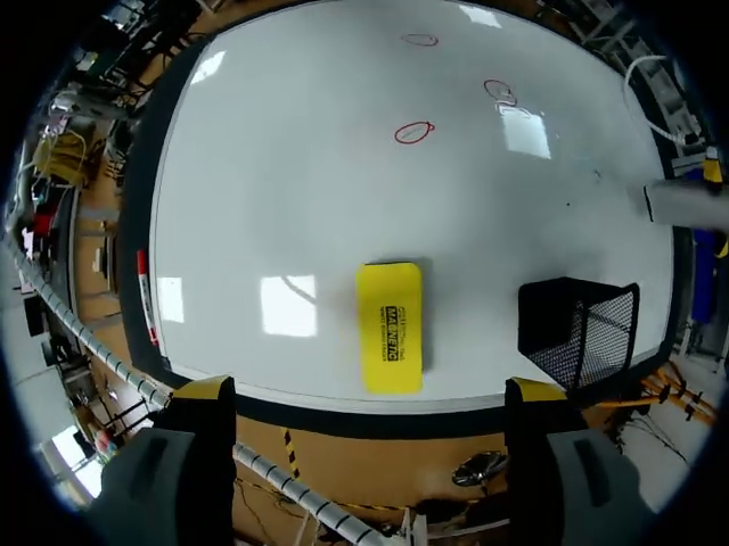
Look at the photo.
1. 30 millimeters wide hole, the yellow eraser at (x=388, y=287) pass or not
[A] Yes
[B] No
B
